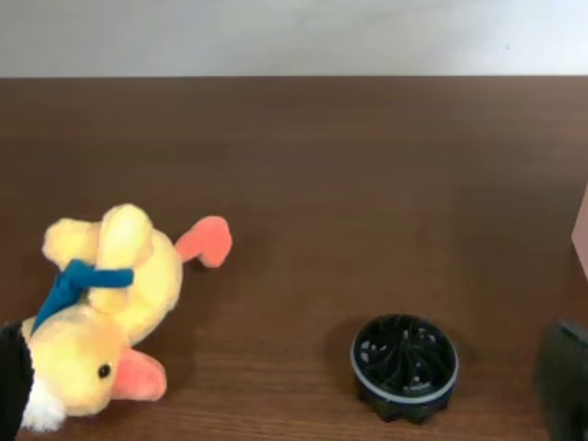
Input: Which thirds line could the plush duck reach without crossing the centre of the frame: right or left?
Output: left
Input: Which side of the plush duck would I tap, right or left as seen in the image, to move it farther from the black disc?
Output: right
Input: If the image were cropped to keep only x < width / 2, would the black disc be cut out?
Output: yes
